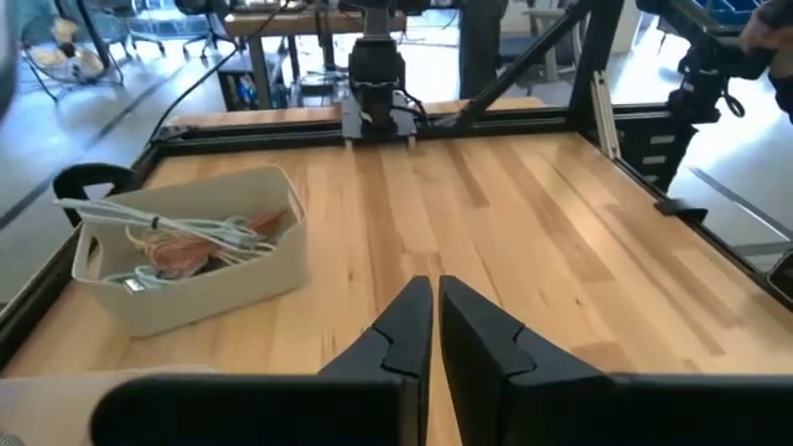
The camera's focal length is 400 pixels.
Q1. The white bin at column 186, row 263, relative to the gripper: left side or right side?
A1. Should be left.

Q2. How far ahead of the fingertips, along the approach axis, is the white bin at column 186, row 263 (m)? No need to be exact.
A2. It's 0.25 m.

